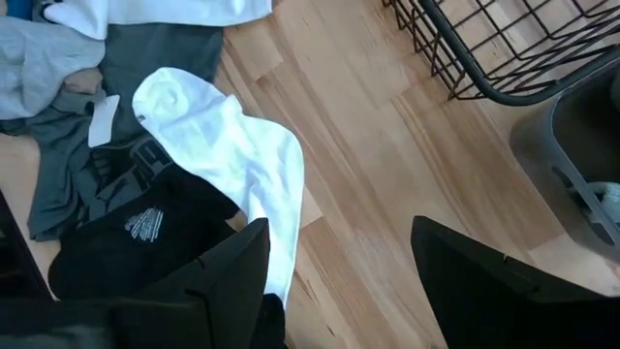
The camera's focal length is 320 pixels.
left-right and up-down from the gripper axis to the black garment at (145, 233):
Left by 16.2 centimeters, then down by 8.9 centimeters
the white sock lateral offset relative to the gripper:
Left by 8.8 centimeters
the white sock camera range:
27.3 centimeters
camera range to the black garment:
27.8 centimeters
